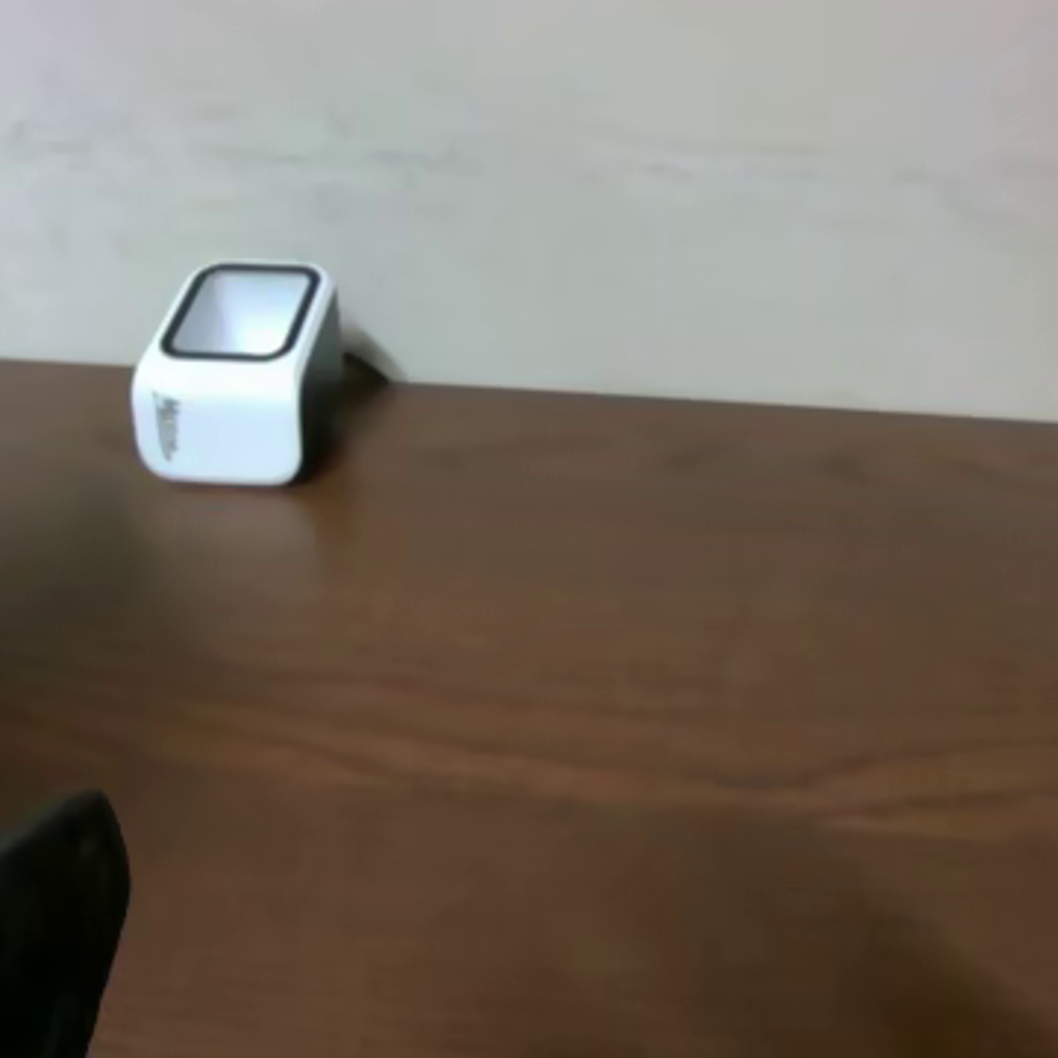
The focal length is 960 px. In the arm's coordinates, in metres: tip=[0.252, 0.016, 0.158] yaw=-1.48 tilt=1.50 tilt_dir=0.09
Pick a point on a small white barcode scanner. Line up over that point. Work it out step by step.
Small white barcode scanner: pixel (239, 365)
Spot straight below the gripper: below the picture
Offset right in the picture ≈ -0.179 m
Offset up in the picture ≈ 0.388 m
Picture right, in the arm's axes = (cos(yaw), sin(yaw)) = (cos(-1.48), sin(-1.48)) = (0.091, -0.996)
Picture up, in the arm's axes = (-sin(yaw), cos(yaw)) = (0.996, 0.091)
Move = offset right × picture right + offset up × picture up = -0.179 × (0.091, -0.996) + 0.388 × (0.996, 0.091) = (0.370, 0.214) m
New position = tip + move = (0.252, 0.016) + (0.370, 0.214) = (0.622, 0.230) m
Distance to move = √(0.370² + 0.214²) = 0.427 m
Lined up before the move (within 0.02 m)? 0.427 ≥ 0.02, so no
